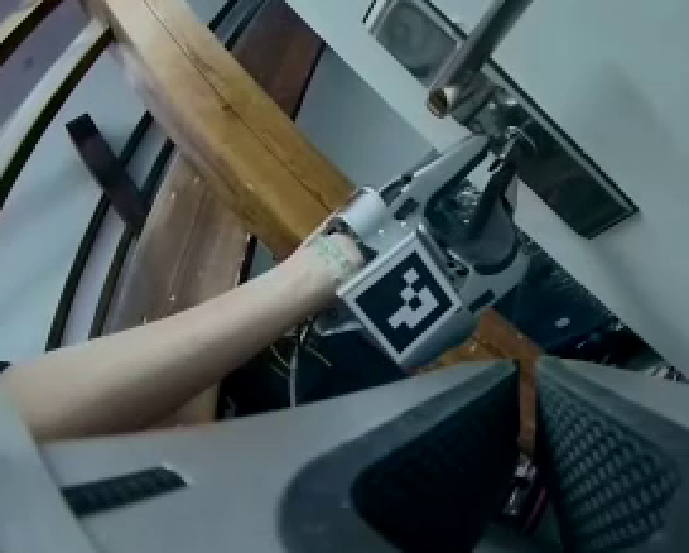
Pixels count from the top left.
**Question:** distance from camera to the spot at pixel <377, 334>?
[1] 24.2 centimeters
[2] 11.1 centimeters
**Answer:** 1

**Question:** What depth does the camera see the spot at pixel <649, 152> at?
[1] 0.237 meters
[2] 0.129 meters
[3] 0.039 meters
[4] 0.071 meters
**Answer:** 1

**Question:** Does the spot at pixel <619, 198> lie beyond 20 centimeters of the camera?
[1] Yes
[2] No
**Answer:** 1

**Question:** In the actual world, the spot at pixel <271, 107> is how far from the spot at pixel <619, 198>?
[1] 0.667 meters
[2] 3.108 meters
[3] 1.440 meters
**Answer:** 1

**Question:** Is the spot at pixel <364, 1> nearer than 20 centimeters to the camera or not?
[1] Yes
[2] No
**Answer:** 2

